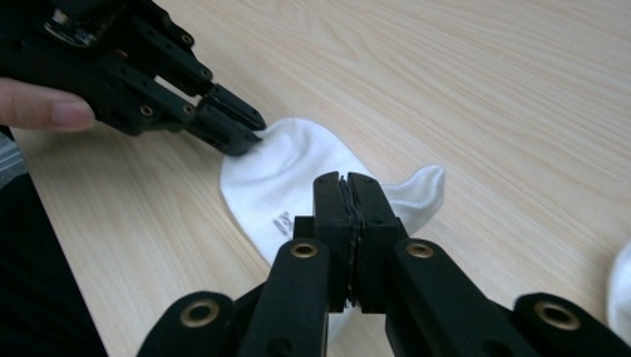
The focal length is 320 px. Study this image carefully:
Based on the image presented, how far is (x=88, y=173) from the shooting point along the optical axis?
0.212m

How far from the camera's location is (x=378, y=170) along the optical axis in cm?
20.4

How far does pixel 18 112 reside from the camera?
0.452 feet

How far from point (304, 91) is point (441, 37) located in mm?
131

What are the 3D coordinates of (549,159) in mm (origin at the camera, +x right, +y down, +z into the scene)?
(149, -12, 203)

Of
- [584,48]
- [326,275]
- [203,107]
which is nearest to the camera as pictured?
[326,275]

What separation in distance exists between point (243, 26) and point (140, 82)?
17.1 cm

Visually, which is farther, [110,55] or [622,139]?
[622,139]

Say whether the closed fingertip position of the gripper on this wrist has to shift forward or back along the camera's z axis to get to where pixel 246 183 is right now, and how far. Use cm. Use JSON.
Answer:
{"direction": "forward", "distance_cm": 8.8}

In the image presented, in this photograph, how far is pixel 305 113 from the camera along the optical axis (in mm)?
233

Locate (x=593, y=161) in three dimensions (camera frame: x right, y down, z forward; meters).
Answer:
(0.174, -0.011, 0.201)

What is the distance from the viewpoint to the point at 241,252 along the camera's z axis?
0.585ft

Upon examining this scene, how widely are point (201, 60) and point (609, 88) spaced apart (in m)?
0.315

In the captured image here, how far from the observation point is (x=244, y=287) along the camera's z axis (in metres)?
0.168

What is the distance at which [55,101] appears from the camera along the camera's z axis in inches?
5.55

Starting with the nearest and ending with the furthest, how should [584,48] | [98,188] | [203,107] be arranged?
[203,107] < [98,188] < [584,48]

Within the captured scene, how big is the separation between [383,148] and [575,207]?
0.115m

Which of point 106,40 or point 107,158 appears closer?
point 106,40

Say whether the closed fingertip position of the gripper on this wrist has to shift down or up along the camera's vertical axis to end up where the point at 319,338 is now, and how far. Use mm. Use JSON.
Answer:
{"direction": "down", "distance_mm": 17}

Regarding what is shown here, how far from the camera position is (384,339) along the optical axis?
151mm

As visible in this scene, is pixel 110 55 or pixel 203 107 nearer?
pixel 110 55

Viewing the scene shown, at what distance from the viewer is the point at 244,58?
0.888ft

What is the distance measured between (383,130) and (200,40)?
0.185 meters

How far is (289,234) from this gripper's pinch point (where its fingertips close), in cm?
7.7

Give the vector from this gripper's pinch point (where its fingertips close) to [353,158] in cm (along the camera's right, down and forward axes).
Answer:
(1.6, -1.9, 9.4)

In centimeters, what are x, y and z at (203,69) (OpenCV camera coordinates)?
(-6.7, -6.5, 19.3)

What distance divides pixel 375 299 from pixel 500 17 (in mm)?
313
